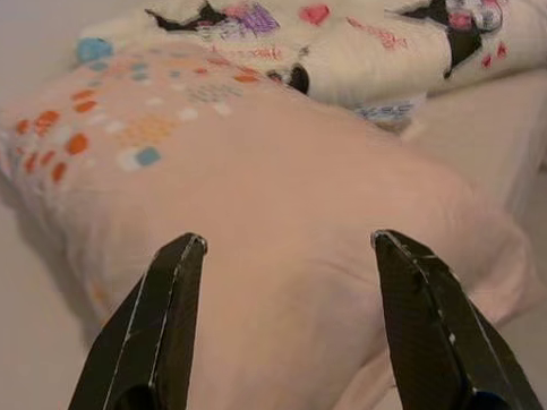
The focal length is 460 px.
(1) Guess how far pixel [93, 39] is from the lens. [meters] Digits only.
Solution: 0.901
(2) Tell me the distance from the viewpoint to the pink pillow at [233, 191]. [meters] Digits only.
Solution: 0.399
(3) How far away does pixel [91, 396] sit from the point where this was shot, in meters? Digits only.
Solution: 0.066
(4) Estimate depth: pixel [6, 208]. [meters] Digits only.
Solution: 0.628
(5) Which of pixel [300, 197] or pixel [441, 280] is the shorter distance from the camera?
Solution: pixel [441, 280]
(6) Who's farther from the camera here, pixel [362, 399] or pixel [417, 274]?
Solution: pixel [362, 399]
